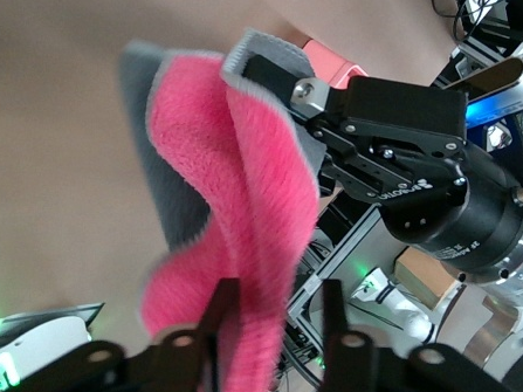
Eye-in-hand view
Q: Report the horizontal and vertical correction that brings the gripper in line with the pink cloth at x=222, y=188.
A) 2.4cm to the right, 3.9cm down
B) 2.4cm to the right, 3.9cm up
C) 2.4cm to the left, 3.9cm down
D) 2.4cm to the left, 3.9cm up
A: D)
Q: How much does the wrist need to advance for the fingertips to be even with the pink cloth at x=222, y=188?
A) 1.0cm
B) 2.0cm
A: B)
